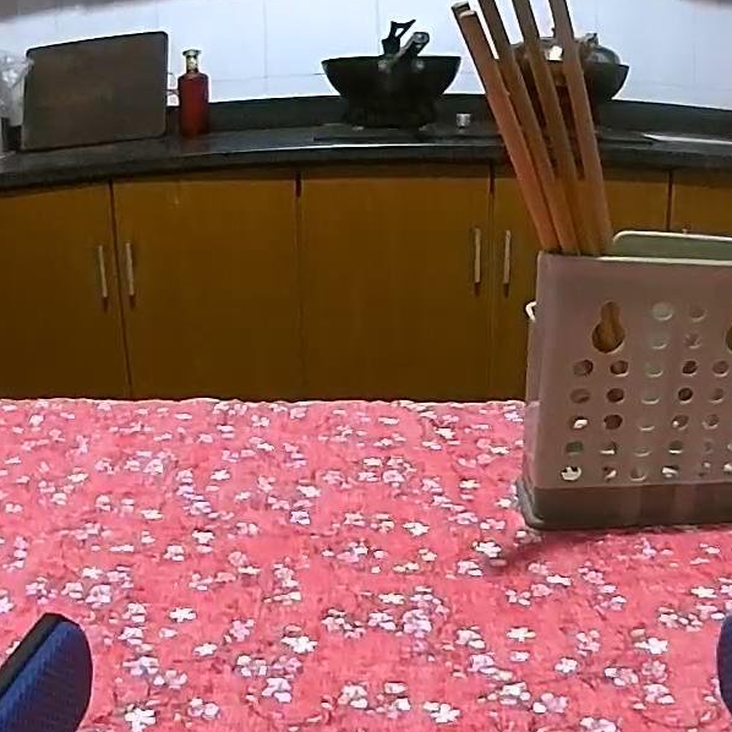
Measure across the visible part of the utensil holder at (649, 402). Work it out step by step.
Real size: about 15.3 cm
Edge pixels: (651, 524), (667, 234)
Size in the image = sqrt((667 - 651)^2 + (524 - 234)^2) = 290 px
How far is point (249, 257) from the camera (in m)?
1.444
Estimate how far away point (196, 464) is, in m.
0.443
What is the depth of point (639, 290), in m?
0.329
